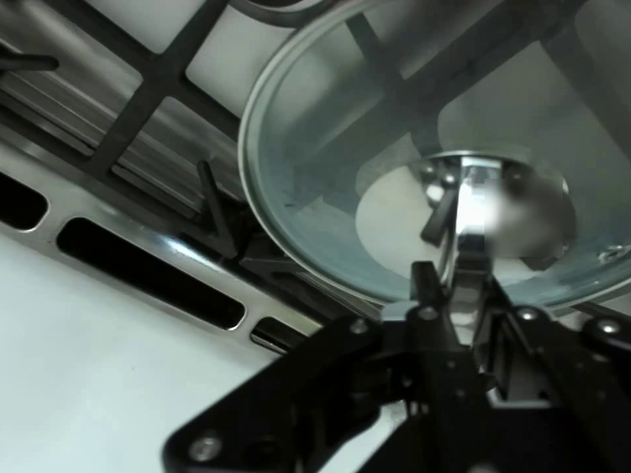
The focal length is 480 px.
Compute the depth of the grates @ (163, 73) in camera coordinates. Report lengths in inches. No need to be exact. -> 10in
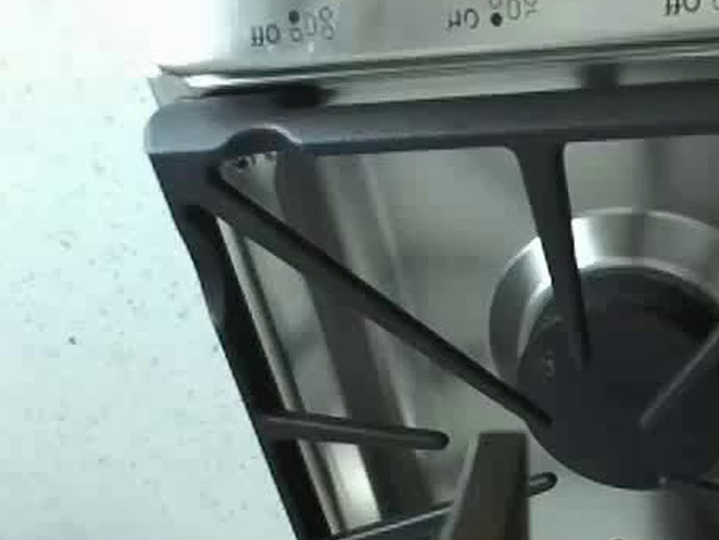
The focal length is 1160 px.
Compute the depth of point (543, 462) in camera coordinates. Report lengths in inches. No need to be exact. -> 20in
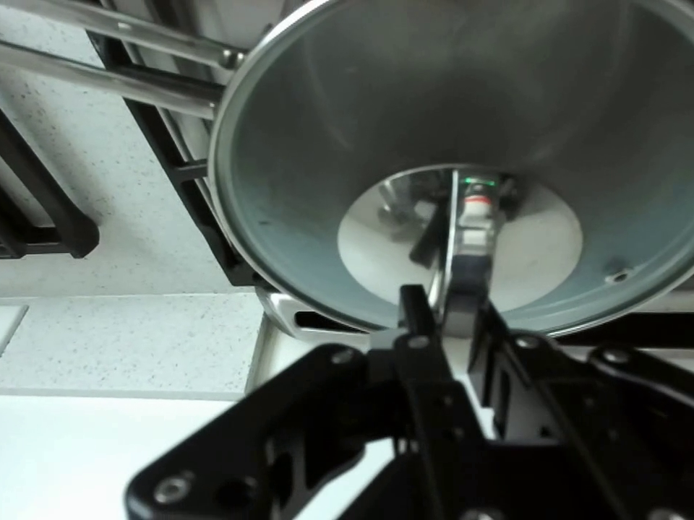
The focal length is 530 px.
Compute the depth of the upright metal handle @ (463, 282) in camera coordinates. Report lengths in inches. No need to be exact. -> 6in
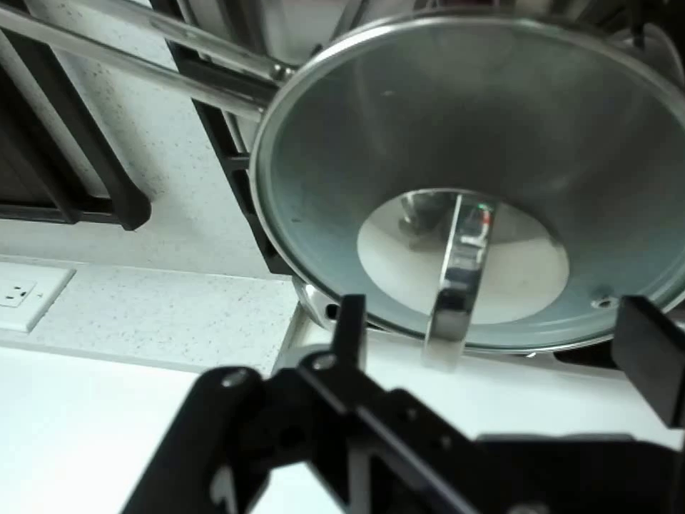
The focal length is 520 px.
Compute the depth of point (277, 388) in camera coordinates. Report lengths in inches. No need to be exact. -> 5in
